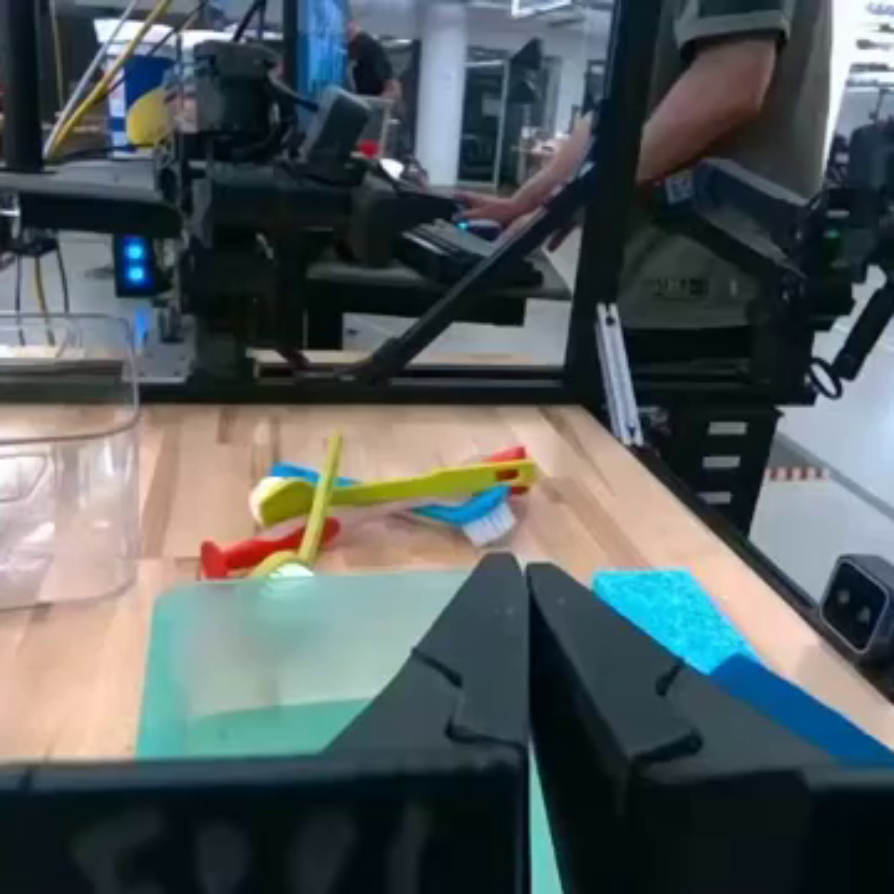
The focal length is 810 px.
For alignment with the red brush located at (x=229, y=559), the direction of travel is left.
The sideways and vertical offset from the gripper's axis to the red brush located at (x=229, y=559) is 15.3 centimetres left and 17.5 centimetres down.
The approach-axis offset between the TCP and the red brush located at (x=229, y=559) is 34.6 centimetres.
